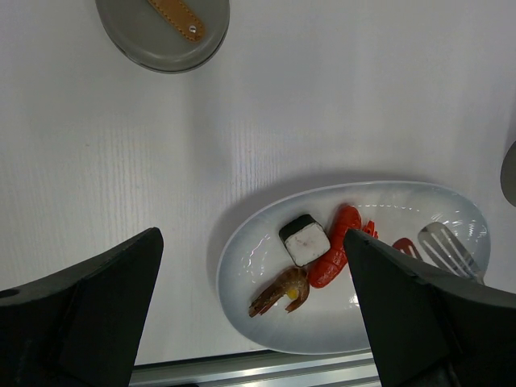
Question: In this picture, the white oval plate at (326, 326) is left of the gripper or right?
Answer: right

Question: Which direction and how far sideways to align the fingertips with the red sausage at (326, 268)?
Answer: 0.072 m to the right

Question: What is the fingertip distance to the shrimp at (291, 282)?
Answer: 0.205 m

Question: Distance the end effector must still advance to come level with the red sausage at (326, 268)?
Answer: 0.073 m

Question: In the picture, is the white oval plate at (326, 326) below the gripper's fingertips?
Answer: yes

